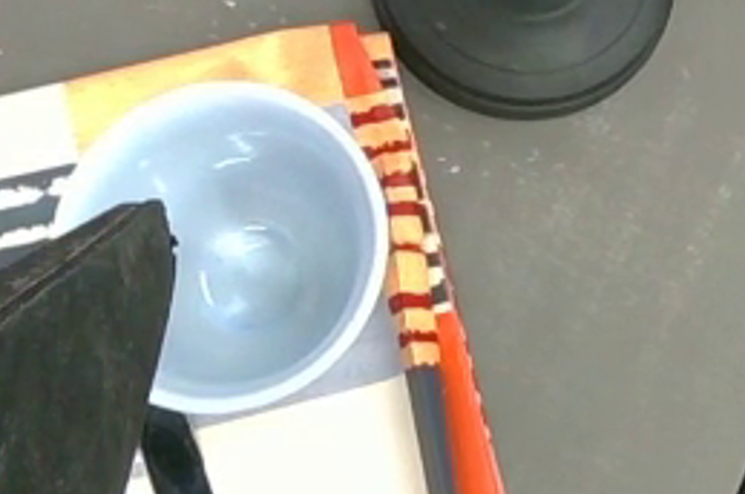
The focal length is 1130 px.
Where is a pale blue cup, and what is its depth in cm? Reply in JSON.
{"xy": [225, 248], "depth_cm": 36.1}
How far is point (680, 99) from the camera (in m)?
0.415
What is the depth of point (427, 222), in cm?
38.7
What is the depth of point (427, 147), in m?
0.402
